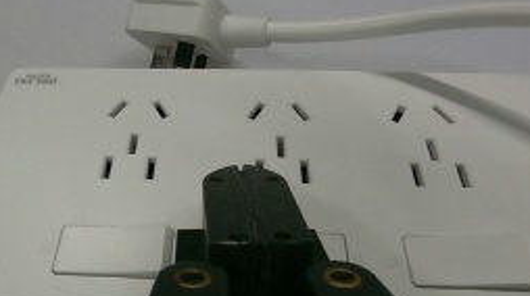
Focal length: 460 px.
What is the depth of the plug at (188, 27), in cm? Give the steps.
True span ~ 4.9 cm
Opposite edges: (128, 27), (266, 27)
Span in the image = 266 - 128 = 138 px
Depth = focal length * true span / span in the image = 460 * 4.9 / 138 = 16.3 cm
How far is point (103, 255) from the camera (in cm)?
11.4
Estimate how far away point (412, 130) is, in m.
0.135
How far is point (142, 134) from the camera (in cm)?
13.7
